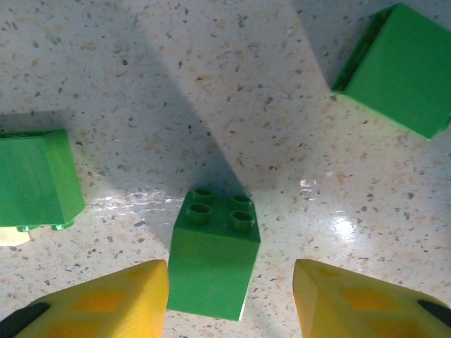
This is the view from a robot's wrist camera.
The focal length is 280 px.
| required jaw opening for the square green brick located at 213,260 | 3.1 centimeters |
| length estimate for the square green brick located at 213,260 | 5.0 centimeters |
| depth of the square green brick located at 213,260 | 10.0 centimeters |
